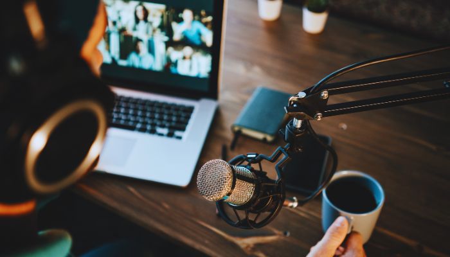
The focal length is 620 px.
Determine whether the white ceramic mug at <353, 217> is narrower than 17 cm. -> Yep.
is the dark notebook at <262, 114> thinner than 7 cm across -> Nope.
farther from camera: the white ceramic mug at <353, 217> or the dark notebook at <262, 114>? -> The dark notebook.
